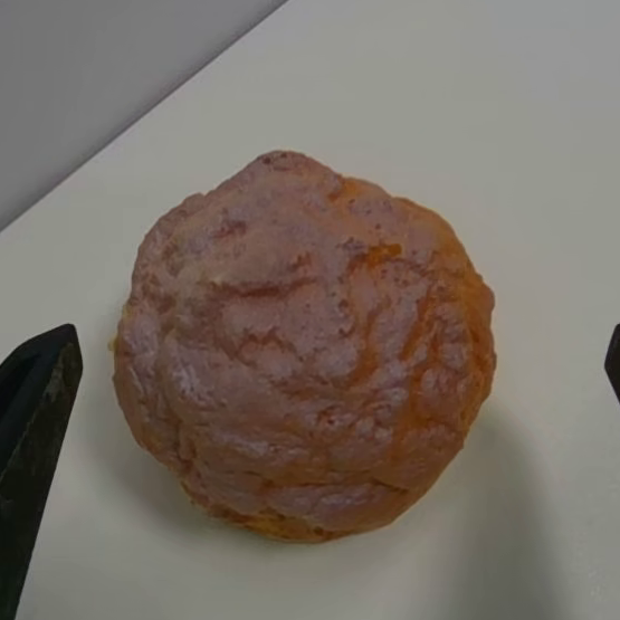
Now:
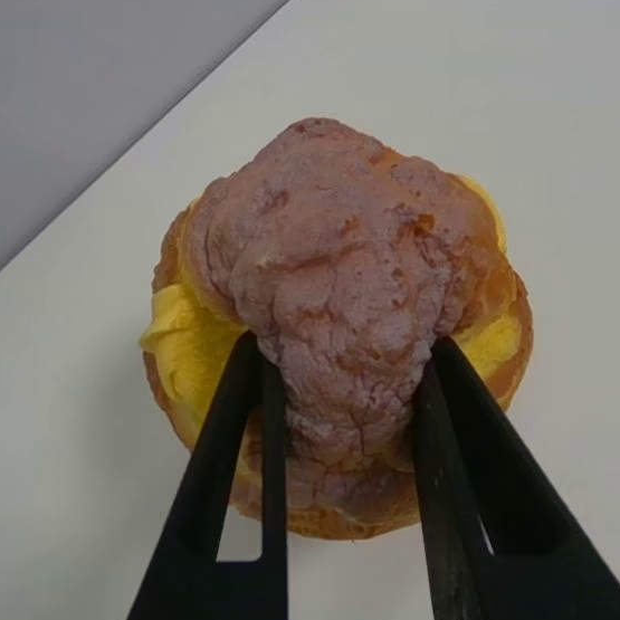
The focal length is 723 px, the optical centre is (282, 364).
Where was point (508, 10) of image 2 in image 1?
[562, 0]
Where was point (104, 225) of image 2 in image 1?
[50, 240]
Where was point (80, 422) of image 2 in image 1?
hidden
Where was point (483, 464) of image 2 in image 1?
on the gripper
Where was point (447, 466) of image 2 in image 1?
on the gripper
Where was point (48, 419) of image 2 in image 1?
out of view
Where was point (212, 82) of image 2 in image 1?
[197, 72]
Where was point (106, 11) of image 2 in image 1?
out of view
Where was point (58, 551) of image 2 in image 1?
out of view
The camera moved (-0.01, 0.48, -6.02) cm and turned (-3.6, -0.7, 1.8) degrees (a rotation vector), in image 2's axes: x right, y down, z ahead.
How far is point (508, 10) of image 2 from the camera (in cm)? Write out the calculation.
In image 1: (562, 0)
Lens distortion: small
Without the rotation = (562, 0) rotated by (3.6, 0.7, -1.8) degrees = (570, -70)
Disparity in y = -70 - 10 = -80 px
Pixels from centre = -70 - 364 = -434 px
Depth = (focal length * move down - pixels from centre * move ahead) / disparity = (723 * 0.48 - (-434) * (-6.02)) / (-80) = (347.04 - 2612.68) / (-80) = -2265.64 / (-80) = 28.3 cm
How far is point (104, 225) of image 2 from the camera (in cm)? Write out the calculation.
In image 1: (50, 240)
Lens distortion: small
Without the rotation = (50, 240) rotated by (3.6, 0.7, -1.8) degrees = (52, 201)
Disparity in x = 52 - 104 = -52 px
Pixels from centre = 52 - 282 = -230 px
Depth = (focal length * move right - pixels from centre * move ahead) / disparity = (723 * (-0.01) - (-230) * (-6.02)) / (-52) = (-7.23 - 1384.6) / (-52) = -1391.83 / (-52) = 26.8 cm
